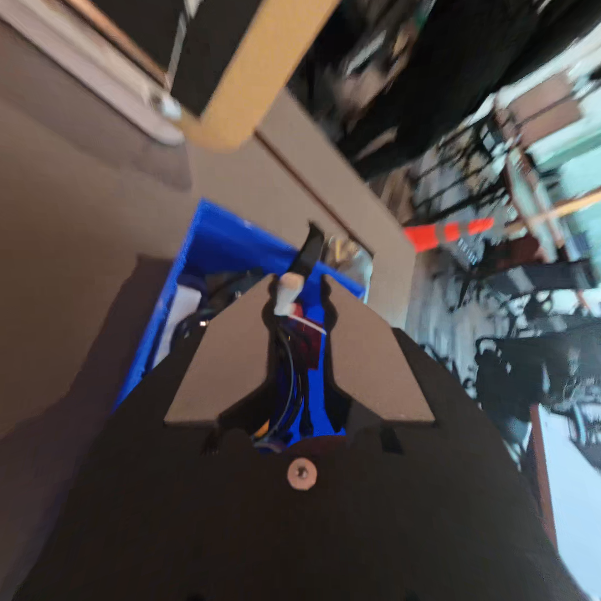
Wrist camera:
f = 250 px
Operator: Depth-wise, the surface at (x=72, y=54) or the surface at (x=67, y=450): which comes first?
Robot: Should be the surface at (x=67, y=450).
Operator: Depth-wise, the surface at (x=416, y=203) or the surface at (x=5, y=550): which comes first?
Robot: Should be the surface at (x=5, y=550).
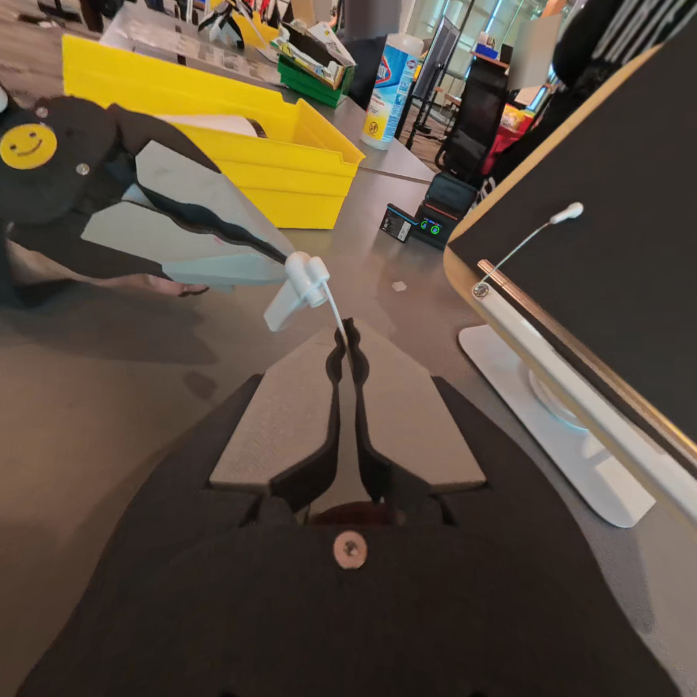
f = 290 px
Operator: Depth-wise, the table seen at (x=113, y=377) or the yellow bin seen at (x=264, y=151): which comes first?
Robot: Should be the table.
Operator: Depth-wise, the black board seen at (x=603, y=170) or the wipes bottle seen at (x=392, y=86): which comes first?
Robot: Should be the black board.
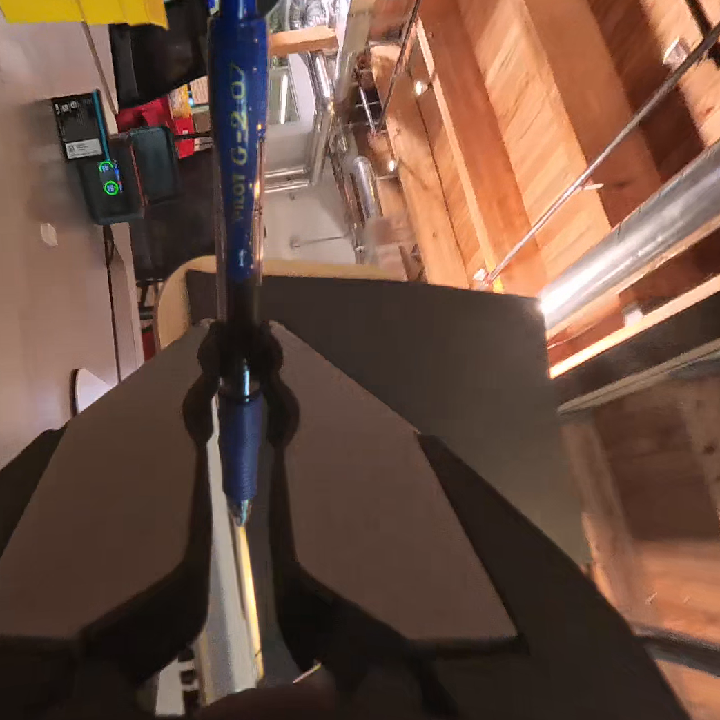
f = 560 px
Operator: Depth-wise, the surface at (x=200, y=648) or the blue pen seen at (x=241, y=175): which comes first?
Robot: Should be the blue pen seen at (x=241, y=175).
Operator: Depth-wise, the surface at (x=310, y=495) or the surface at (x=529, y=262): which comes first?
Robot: Should be the surface at (x=310, y=495).
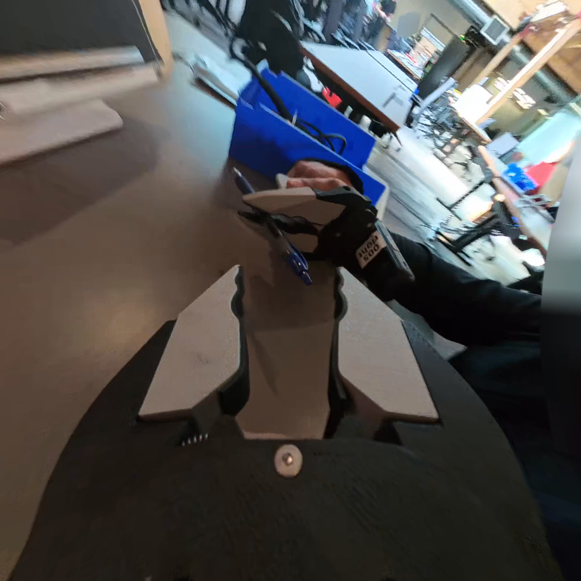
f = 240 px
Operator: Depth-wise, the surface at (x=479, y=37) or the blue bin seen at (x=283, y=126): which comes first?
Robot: Should be the blue bin seen at (x=283, y=126).
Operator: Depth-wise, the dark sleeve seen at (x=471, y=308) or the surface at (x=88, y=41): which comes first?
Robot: Should be the surface at (x=88, y=41).
